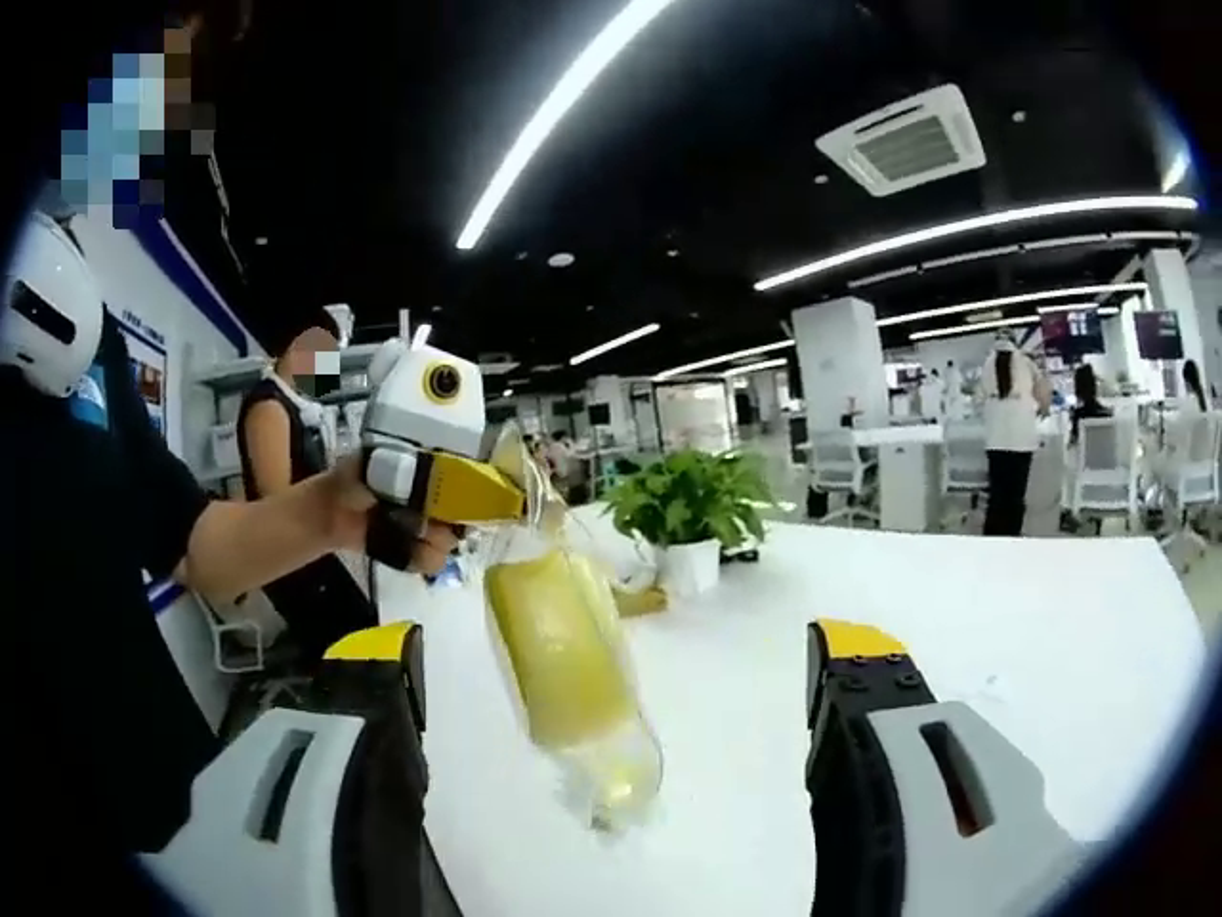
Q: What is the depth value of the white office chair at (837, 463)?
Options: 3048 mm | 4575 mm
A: 3048 mm
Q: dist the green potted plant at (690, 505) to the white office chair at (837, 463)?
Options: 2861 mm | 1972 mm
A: 2861 mm
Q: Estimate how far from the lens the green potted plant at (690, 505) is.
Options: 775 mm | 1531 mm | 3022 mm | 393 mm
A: 775 mm
